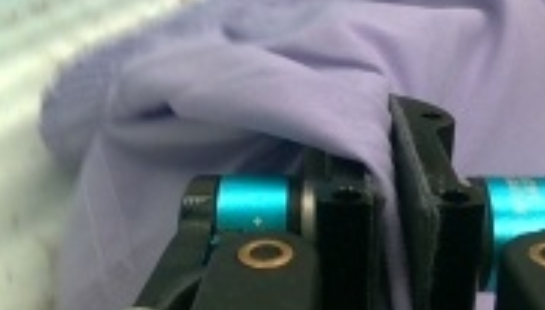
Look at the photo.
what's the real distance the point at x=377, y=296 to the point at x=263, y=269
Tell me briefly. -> approx 0.9 inches
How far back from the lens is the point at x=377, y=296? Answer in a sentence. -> Its depth is about 3.5 inches.
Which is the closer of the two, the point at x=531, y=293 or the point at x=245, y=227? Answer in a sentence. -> It looks like the point at x=531, y=293 is nearer.
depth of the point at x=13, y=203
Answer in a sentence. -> That's 6.8 inches.
